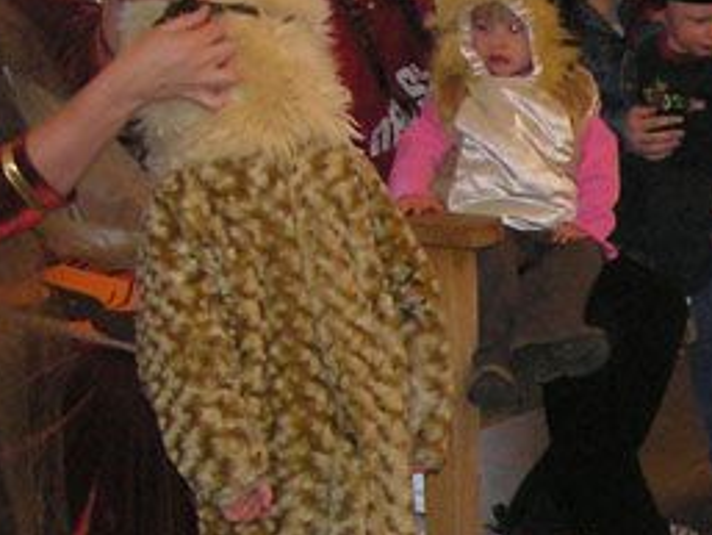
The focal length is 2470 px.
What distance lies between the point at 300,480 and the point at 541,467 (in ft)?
3.41

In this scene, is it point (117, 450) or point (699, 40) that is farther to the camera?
point (699, 40)

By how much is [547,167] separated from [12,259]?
3.27 feet

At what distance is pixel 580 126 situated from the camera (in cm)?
409

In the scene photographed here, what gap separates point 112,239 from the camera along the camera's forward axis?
3.68 metres

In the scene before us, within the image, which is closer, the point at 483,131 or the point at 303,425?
the point at 303,425

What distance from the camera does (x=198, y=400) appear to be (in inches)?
125

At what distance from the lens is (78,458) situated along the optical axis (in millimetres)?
3405

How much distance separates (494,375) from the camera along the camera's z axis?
3.88 m

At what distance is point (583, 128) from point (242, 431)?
44.6 inches

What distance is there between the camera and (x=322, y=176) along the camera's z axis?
10.7 feet

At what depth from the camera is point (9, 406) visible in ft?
11.0

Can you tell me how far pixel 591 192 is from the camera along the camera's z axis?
4136mm

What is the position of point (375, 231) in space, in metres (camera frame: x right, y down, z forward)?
(0.03, -0.05, 3.33)

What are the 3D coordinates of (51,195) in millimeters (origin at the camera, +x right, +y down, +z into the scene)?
(-406, -96, 3307)

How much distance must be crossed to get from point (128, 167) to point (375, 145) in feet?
1.70

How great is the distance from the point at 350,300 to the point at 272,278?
0.11m

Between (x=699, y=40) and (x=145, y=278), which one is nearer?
(x=145, y=278)

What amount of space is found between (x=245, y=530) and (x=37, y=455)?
0.32 meters

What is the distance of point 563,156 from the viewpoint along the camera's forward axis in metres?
4.05

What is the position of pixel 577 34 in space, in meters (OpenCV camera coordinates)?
(0.40, -0.42, 4.40)
